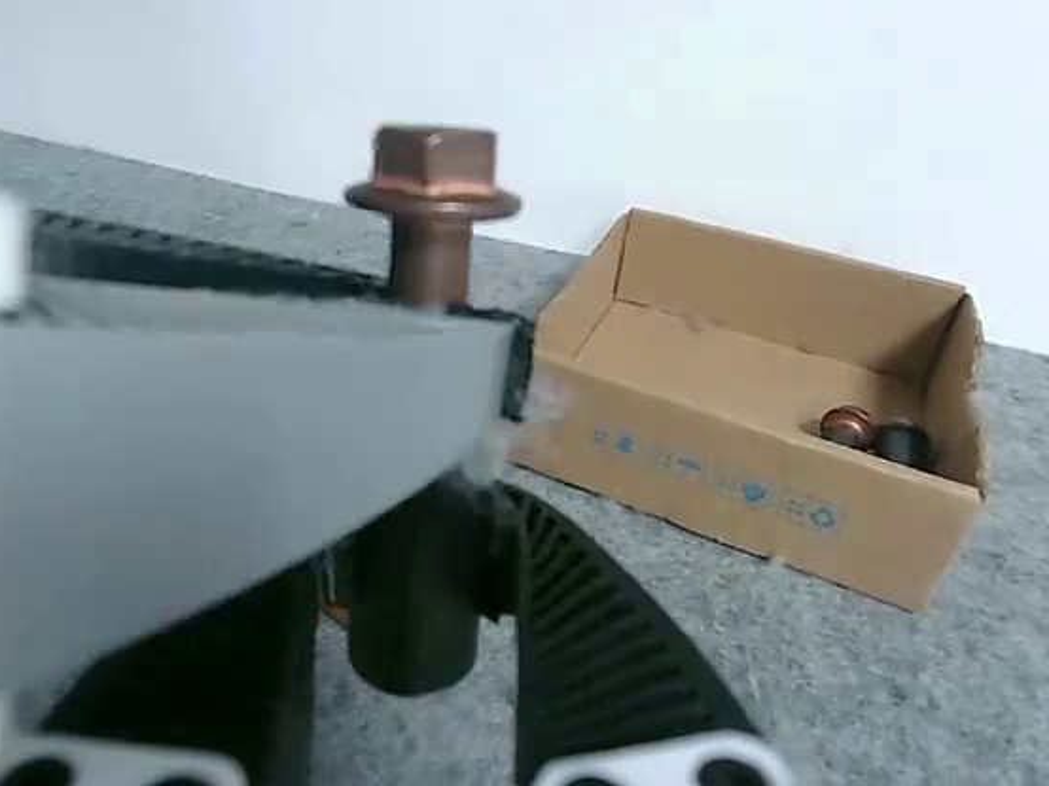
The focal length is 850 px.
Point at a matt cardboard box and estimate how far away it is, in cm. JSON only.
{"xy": [701, 345], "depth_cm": 41.4}
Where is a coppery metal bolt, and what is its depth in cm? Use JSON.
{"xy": [432, 184], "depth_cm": 10.4}
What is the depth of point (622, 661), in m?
0.090
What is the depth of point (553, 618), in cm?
9.8
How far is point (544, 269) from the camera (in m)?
0.478
